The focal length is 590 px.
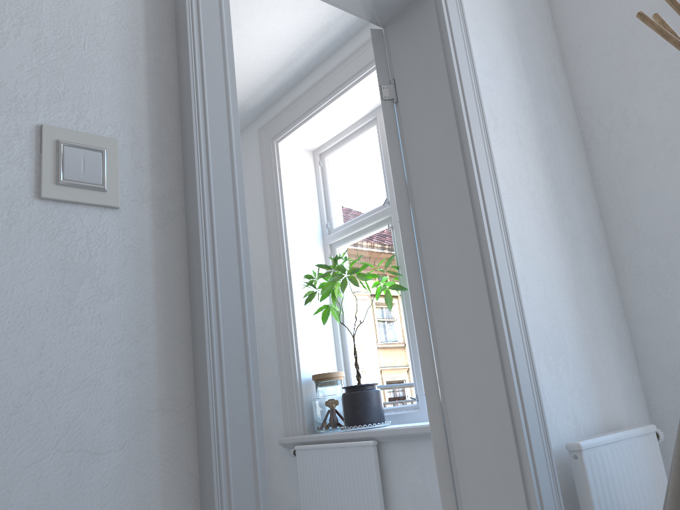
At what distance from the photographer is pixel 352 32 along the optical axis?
3.37m

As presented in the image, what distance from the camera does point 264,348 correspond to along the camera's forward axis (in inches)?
153

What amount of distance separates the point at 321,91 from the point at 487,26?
1691mm

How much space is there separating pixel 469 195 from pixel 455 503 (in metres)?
0.84

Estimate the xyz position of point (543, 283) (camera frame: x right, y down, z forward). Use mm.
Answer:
(624, 72, 1804)

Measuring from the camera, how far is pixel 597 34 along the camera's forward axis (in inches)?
88.8

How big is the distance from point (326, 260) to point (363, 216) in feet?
1.40

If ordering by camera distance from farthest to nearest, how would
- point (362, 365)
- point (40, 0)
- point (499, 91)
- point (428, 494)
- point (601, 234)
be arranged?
point (362, 365)
point (428, 494)
point (601, 234)
point (499, 91)
point (40, 0)

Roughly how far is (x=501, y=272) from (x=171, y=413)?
0.97m

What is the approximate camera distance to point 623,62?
217 centimetres

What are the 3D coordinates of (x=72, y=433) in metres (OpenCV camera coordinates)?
(-0.39, 0.25, 0.86)

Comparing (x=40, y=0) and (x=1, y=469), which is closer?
(x=1, y=469)

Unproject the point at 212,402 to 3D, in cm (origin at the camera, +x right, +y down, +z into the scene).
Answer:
(-21, 23, 96)

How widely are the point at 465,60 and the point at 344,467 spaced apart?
7.07ft

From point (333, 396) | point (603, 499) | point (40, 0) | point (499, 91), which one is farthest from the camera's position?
point (333, 396)

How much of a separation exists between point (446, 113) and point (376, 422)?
193cm

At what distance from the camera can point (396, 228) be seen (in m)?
3.46

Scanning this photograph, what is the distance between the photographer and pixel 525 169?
1926 mm

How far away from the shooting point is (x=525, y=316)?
160 centimetres

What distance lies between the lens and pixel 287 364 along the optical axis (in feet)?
12.0

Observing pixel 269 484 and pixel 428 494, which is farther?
pixel 269 484

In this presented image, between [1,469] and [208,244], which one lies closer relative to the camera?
[1,469]

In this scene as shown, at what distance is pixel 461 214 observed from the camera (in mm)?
1656
